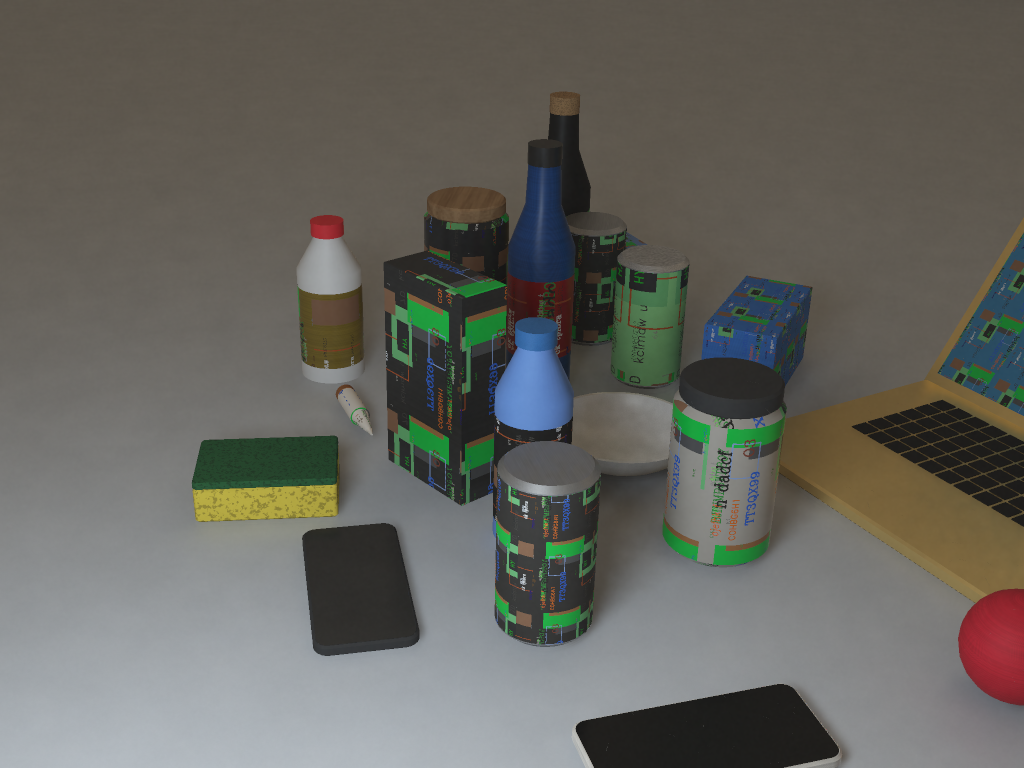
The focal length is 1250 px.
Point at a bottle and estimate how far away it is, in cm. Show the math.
Position in the image: (542, 253)
Endpoints: (508, 257), (574, 260)
Apparent size = √((574 − 508)² + (260 − 257)²) = 66 px
Real size ≈ 5.9 cm
Distance from the camera = focal length × real size / apparent size = 1250 × 5.9 / 66 = 111.7 cm
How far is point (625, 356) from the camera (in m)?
1.161
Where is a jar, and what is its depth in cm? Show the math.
Position in the image: (724, 461)
Endpoints: (716, 566), (734, 358)
Apparent size = √((734 − 716)² + (566 − 358)²) = 209 px
Real size ≈ 15.0 cm
Distance from the camera = focal length × real size / apparent size = 1250 × 15.0 / 209 = 89.7 cm
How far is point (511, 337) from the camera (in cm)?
113.3
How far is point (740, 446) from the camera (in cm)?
85.5
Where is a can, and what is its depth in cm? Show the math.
Position in the image: (649, 316)
Endpoints: (614, 314), (684, 319)
Apparent size = √((684 − 614)² + (319 − 314)²) = 70 px
Real size ≈ 6.4 cm
Distance from the camera = focal length × real size / apparent size = 1250 × 6.4 / 70 = 114.3 cm
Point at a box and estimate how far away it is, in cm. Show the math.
Position in the image: (443, 371)
Endpoints: (445, 258), (445, 495)
Apparent size = 495 − 258 = 237 px
Real size ≈ 18.6 cm
Distance from the camera = focal length × real size / apparent size = 1250 × 18.6 / 237 = 98.1 cm
